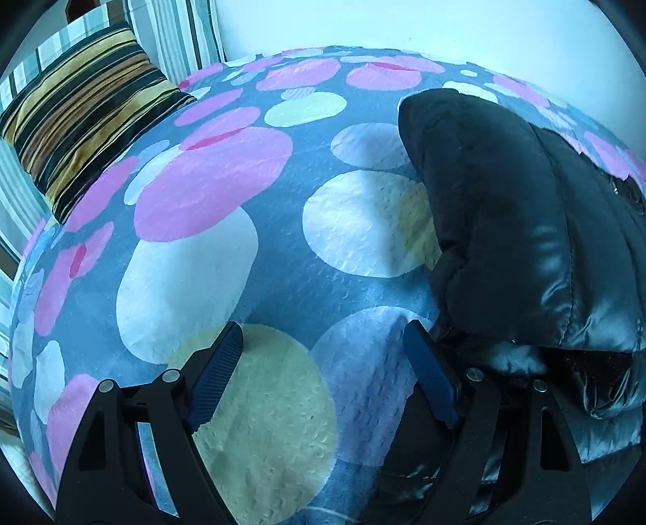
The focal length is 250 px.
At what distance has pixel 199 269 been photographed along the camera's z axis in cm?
14.1

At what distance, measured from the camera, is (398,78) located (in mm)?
290

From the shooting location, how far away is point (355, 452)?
7.9 cm

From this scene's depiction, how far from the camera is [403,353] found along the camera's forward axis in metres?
0.104

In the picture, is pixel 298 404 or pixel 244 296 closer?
pixel 298 404

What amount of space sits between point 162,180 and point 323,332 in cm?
23.6

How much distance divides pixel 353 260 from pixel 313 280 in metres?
0.024

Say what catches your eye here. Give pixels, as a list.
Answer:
- jacket [525, 225]

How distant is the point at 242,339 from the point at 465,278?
0.101m

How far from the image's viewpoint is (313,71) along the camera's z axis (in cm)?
34.9

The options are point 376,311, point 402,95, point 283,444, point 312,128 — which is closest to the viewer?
point 283,444

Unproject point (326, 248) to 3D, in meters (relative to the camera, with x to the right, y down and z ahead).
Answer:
(0.001, -0.006, 0.139)

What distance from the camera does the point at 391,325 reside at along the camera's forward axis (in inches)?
4.40

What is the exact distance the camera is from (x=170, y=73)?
47.6 cm

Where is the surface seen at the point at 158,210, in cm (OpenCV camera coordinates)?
(-14.9, -4.5, 18.7)

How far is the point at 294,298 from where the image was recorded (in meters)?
0.124

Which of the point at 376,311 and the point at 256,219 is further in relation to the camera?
the point at 256,219

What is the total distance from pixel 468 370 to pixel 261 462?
0.302 feet
